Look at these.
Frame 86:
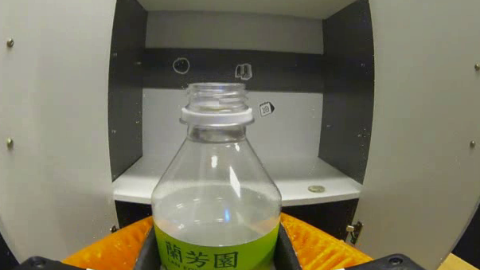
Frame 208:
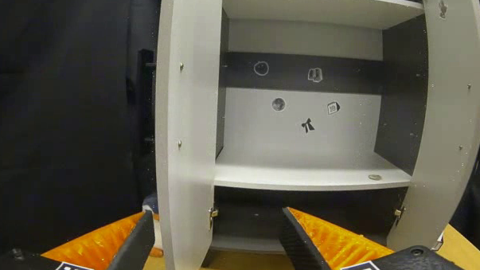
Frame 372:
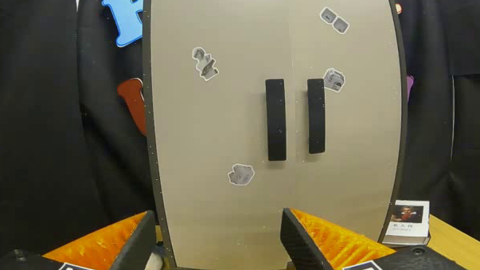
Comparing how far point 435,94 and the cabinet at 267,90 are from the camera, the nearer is the cabinet at 267,90.
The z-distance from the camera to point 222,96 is 405 mm.
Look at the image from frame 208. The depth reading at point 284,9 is 544 mm.
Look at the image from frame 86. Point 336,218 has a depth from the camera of 513 mm.
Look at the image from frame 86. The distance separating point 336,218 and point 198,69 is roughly 514 mm.
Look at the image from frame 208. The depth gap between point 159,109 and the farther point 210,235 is 288 mm.
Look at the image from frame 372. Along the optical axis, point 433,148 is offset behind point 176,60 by 533 mm.
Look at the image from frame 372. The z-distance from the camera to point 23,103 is 607 mm.
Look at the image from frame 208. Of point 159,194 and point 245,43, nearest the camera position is point 159,194.
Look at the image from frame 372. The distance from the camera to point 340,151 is 439 mm.
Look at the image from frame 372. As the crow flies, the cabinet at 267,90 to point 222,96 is 73 mm.
